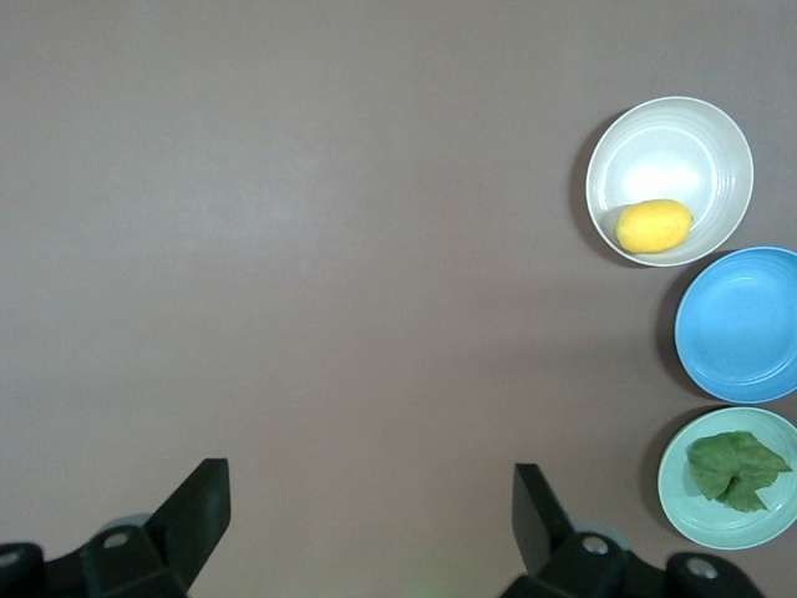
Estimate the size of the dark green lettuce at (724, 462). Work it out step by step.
Real span ≈ 10.2 cm
Edges: (693, 442), (763, 487)
Span in the image = √((763 - 693)² + (487 - 442)²) = 83 px
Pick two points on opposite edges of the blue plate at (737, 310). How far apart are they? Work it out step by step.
Real span ≈ 19.0 cm
Edges: (735, 252), (735, 401)
Span in the image = 401 - 252 = 149 px
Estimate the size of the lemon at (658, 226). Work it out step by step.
Real span ≈ 7.9 cm
Edges: (617, 226), (690, 226)
Span in the image = 690 - 617 = 73 px
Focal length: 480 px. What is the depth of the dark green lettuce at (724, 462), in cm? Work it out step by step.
Distance = focal length · real span / span in the image = 480 · 10.2 / 83 = 59.0 cm
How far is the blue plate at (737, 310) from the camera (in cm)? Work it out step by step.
Distance = focal length · real span / span in the image = 480 · 19.0 / 149 = 61.2 cm
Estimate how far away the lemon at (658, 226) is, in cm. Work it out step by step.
Distance = focal length · real span / span in the image = 480 · 7.9 / 73 = 51.9 cm
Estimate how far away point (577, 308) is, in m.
0.619
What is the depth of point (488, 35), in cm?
57.3
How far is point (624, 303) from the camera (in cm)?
61.7
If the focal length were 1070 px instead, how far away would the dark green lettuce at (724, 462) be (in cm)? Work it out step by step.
Distance = focal length · real span / span in the image = 1070 · 10.2 / 83 = 131.5 cm
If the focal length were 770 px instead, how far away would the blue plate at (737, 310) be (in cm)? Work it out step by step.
Distance = focal length · real span / span in the image = 770 · 19.0 / 149 = 98.2 cm
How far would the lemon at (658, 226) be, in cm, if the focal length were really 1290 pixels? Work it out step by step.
Distance = focal length · real span / span in the image = 1290 · 7.9 / 73 = 139.6 cm
